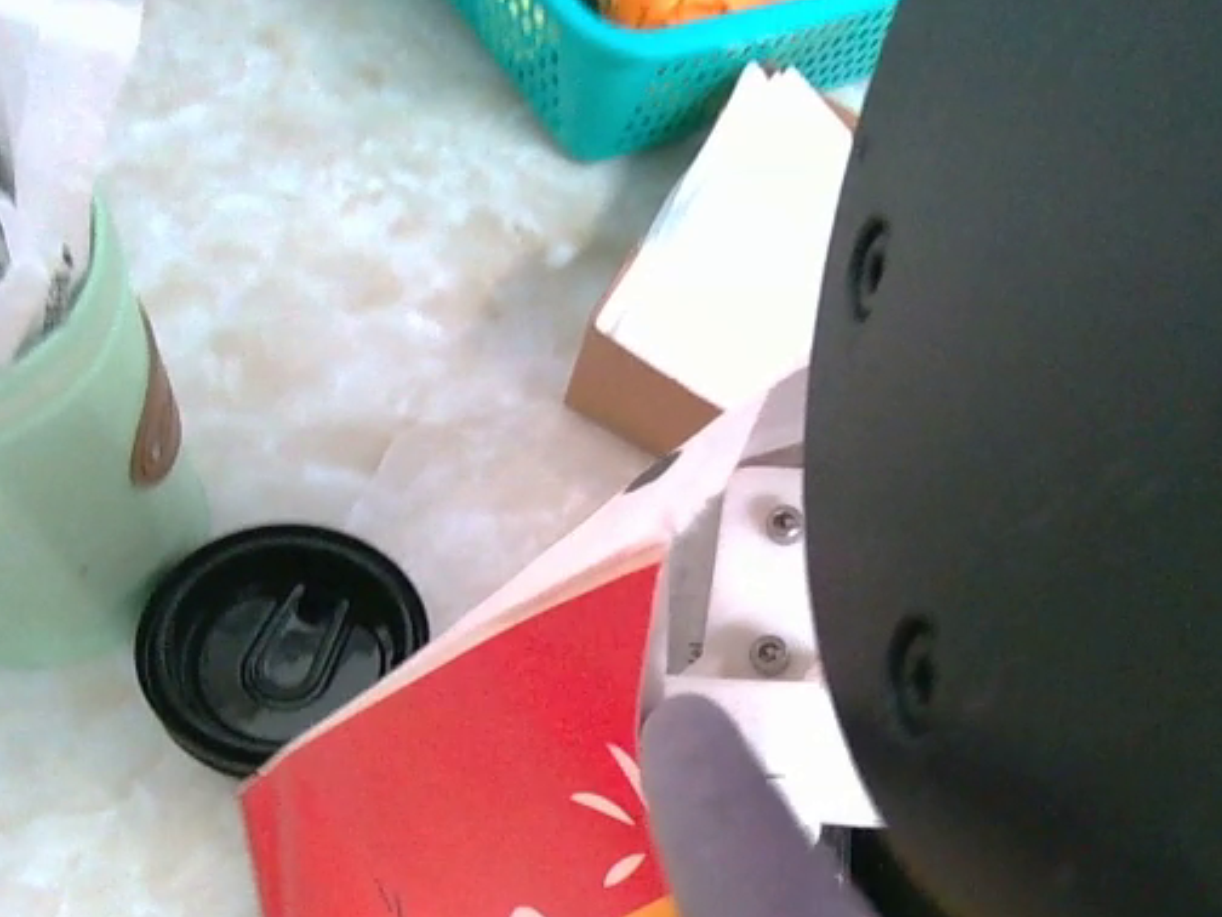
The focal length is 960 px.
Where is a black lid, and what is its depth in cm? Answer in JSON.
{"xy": [272, 622], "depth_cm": 33.6}
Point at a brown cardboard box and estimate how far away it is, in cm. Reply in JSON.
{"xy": [629, 396], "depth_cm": 40.8}
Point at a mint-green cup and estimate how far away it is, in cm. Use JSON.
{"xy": [95, 488], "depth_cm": 26.1}
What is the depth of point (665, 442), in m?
0.424
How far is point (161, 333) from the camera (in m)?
0.382
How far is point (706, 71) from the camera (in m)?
0.448
